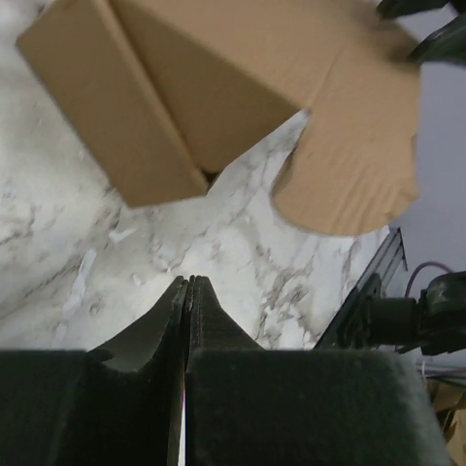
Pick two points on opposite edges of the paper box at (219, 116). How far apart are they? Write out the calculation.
Actual size: about 15.9 cm
Endpoints: (67, 116), (416, 116)
Apparent size = 416 - 67 = 349 px
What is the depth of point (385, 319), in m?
0.480
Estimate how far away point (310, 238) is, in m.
0.401
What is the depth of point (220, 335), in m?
0.087
